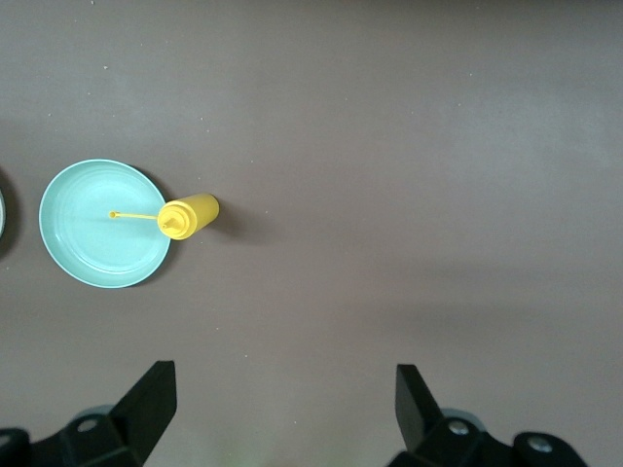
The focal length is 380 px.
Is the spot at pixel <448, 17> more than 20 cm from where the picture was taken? Yes
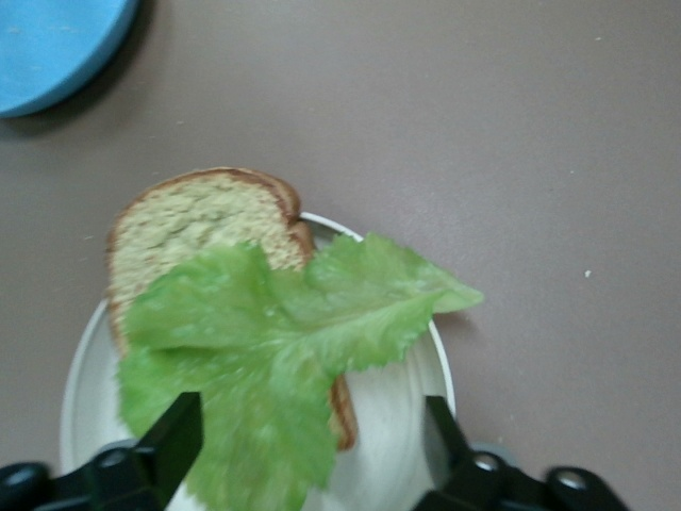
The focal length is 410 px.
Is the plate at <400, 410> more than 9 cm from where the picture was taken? Yes
